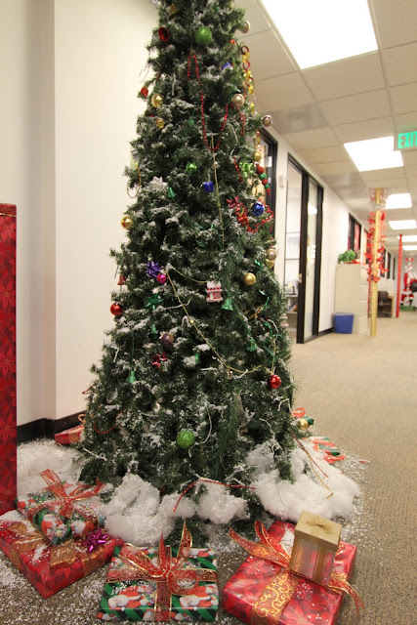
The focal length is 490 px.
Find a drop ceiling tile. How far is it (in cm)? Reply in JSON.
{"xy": [346, 76], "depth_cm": 405.7}
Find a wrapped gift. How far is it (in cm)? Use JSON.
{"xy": [283, 585], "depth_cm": 157.5}
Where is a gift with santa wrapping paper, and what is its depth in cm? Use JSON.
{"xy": [161, 583], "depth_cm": 157.7}
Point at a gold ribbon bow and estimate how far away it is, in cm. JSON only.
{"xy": [282, 577], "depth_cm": 160.3}
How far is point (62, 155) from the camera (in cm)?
262.9
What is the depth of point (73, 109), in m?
2.68
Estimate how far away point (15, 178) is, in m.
2.50
